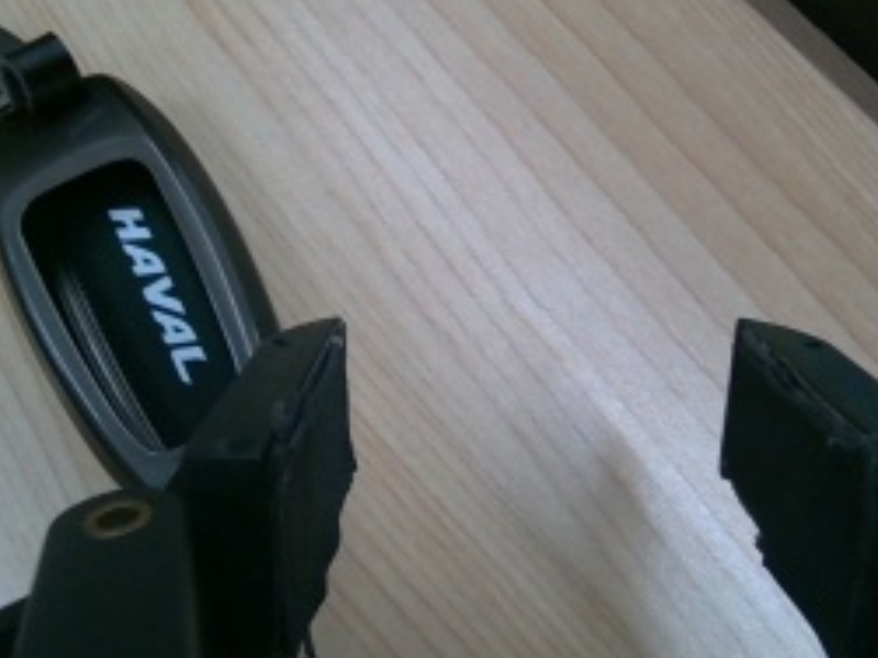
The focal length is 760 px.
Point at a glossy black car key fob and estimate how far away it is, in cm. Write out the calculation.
Location: (134, 278)
Edges: (1, 261), (189, 152)
Size in pixels = sqrt((189 - 1)^2 + (261 - 152)^2) = 217 px
Real size ≈ 3.8 cm
Depth = focal length * real size / size in pixels = 760 * 3.8 / 217 = 13.3 cm
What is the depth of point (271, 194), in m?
0.16
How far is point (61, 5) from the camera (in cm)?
17.4
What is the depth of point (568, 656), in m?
0.13
